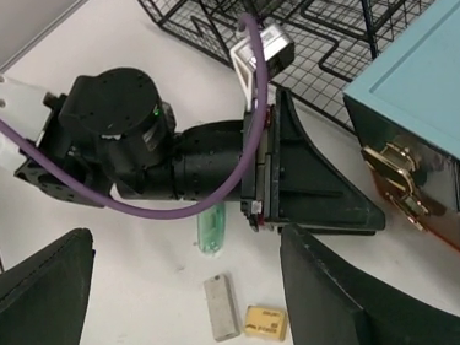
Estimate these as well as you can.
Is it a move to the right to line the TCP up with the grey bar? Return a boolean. true
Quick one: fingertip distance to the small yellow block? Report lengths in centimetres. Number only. 26.5
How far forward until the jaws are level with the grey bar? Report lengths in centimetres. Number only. 9.9
